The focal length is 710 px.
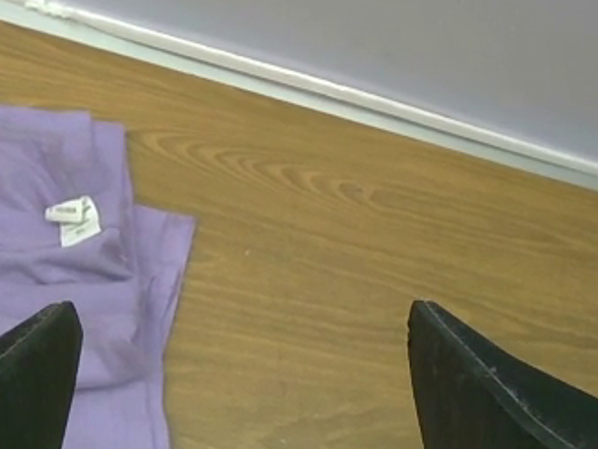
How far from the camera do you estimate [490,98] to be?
55.0 cm

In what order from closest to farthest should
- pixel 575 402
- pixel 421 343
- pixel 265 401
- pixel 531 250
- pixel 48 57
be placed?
1. pixel 575 402
2. pixel 421 343
3. pixel 265 401
4. pixel 48 57
5. pixel 531 250

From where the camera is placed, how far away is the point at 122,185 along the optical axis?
43.5 centimetres

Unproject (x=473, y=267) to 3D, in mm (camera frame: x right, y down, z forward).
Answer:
(123, 30, 507)

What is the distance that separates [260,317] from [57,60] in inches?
8.94

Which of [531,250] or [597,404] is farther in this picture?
[531,250]

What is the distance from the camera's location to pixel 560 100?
0.54 m

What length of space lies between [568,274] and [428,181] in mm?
122

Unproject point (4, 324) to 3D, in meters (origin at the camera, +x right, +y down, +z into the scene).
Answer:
(-0.154, 0.053, 0.366)

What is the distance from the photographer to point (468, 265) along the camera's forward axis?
1.662 feet

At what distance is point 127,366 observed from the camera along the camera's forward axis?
1.231ft

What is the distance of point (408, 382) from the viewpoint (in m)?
0.45

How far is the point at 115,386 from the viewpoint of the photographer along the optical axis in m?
0.38

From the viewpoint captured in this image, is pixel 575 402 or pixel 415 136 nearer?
pixel 575 402

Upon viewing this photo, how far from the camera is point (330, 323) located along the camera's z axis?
45.7 cm

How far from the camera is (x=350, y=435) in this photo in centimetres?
42.8

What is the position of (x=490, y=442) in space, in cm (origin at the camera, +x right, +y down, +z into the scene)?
(2.6, 3.0, 9.7)

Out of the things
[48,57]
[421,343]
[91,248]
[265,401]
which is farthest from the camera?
[48,57]

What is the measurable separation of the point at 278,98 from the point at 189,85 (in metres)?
0.07

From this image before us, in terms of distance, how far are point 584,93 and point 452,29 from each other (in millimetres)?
118

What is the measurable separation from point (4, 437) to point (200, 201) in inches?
14.35

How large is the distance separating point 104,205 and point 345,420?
192 millimetres

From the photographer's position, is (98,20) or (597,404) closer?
(597,404)
